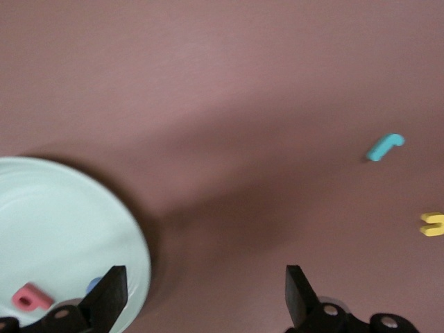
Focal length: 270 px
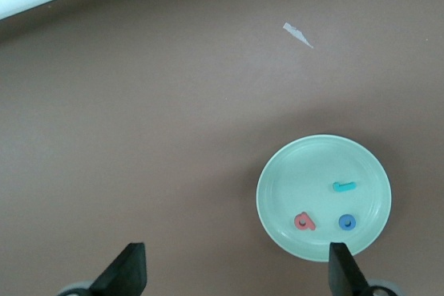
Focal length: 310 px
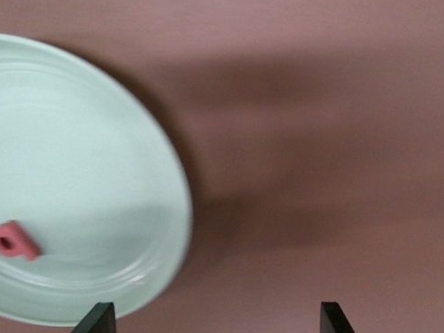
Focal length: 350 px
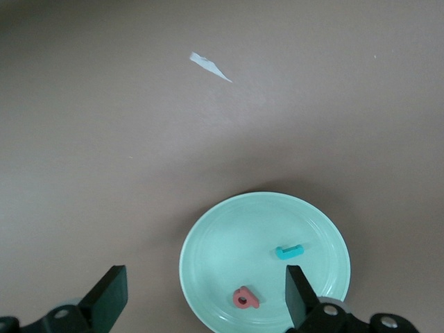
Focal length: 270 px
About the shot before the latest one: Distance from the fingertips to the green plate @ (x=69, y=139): 14.2 cm.
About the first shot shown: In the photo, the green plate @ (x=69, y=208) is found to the left of the gripper.
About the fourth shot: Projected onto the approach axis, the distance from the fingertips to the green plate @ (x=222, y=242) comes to 16.3 cm.
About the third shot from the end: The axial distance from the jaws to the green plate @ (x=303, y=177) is 31.3 cm.
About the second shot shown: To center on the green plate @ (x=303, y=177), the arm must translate right.
